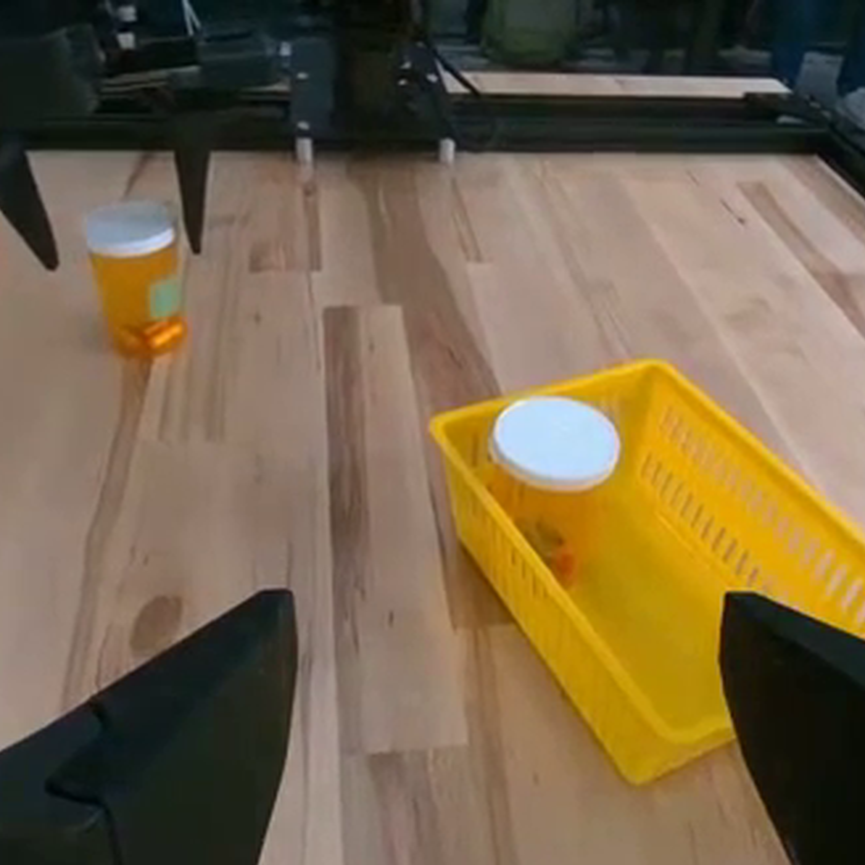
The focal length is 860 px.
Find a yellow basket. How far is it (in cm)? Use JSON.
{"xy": [715, 528], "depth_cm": 35.0}
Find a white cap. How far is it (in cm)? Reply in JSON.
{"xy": [557, 436], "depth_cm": 30.4}
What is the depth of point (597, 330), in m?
0.485
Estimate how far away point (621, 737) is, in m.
0.271
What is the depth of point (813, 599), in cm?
31.2
